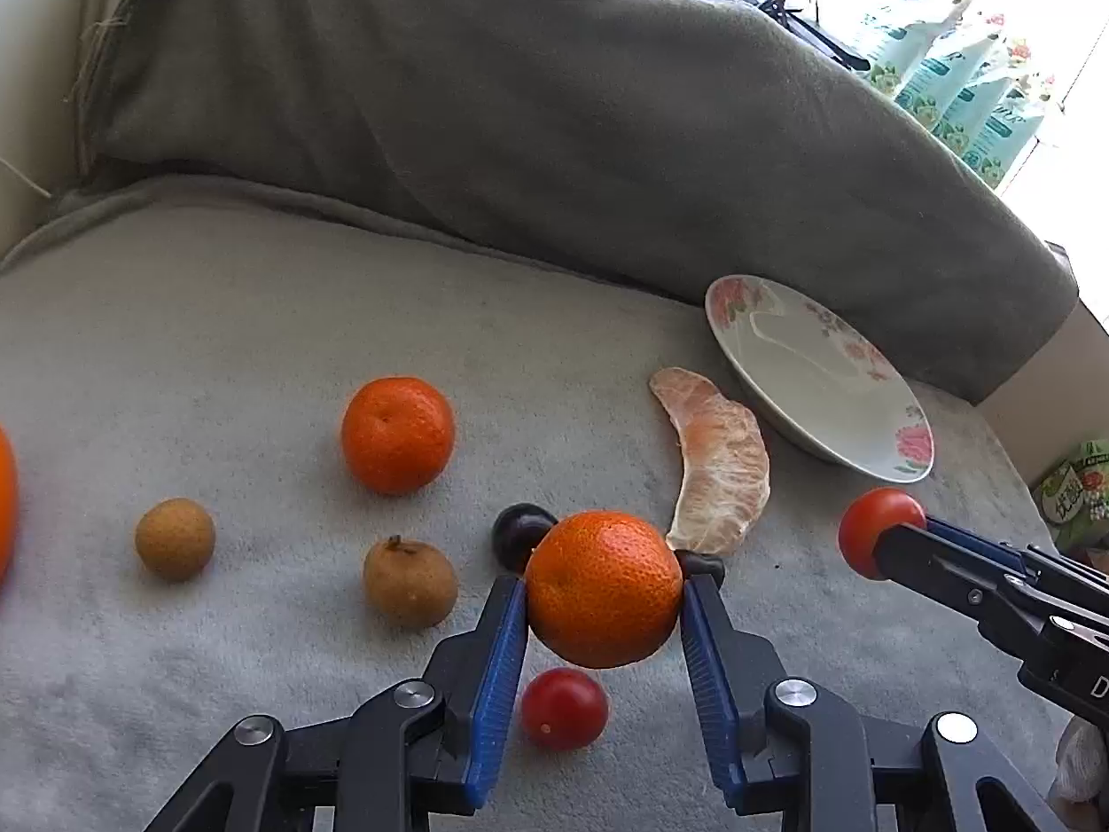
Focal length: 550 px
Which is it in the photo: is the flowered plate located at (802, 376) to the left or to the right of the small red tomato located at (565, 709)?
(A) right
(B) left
(A) right
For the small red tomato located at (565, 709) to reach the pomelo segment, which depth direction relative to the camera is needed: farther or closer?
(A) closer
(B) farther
(B) farther
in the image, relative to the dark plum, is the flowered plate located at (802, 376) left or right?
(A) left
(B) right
(B) right
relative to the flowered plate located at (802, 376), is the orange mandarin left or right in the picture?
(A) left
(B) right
(A) left
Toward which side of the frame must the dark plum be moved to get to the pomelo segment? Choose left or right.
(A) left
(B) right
(B) right
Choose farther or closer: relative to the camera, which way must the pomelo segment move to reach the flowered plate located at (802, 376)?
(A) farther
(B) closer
(A) farther
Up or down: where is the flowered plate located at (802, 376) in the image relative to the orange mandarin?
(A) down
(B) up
(B) up
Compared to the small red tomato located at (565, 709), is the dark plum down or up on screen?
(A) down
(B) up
(B) up
